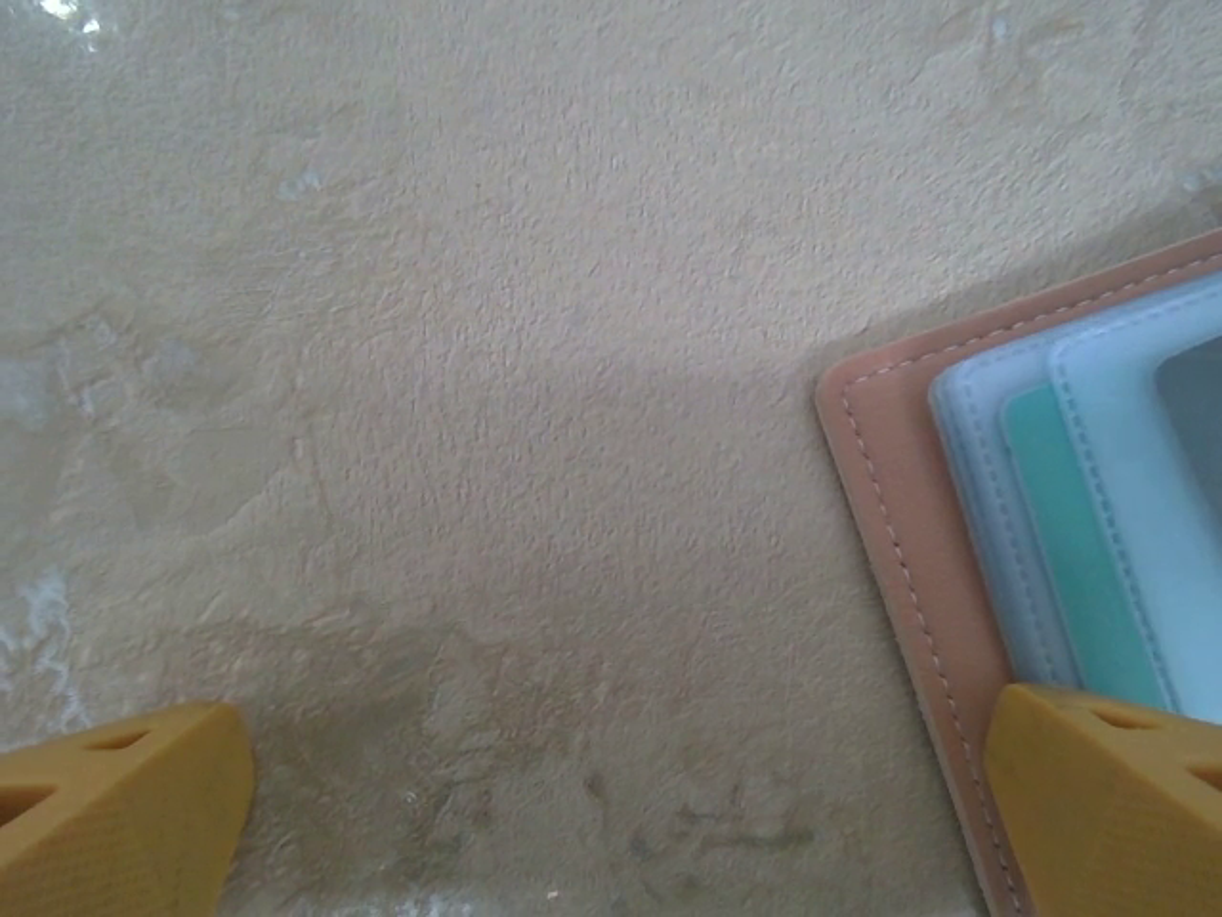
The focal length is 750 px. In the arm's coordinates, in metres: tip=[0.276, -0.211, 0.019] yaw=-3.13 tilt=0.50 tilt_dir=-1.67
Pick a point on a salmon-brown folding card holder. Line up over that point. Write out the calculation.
Salmon-brown folding card holder: at (871, 396)
Going straight down, the gripper lands at: (607, 714)
Offset right in the picture: about 0.035 m
Offset up in the picture: about 0.043 m
Picture right, in the arm's axes = (cos(yaw), sin(yaw)) = (cos(-3.13), sin(-3.13)) = (-1.000, -0.012)
Picture up, in the arm's axes = (-sin(yaw), cos(yaw)) = (0.012, -1.000)
Move = offset right * picture right + offset up * picture up = 0.035 * (-1.000, -0.012) + 0.043 * (0.012, -1.000) = (-0.034, -0.043) m
New position = tip + move = (0.276, -0.211) + (-0.034, -0.043) = (0.242, -0.254) m
Distance to move = sqrt((-0.034)^2 + (-0.043)^2) = 0.055 m
Lined up before moving (within 0.02 m)? 0.055 >= 0.02, so no
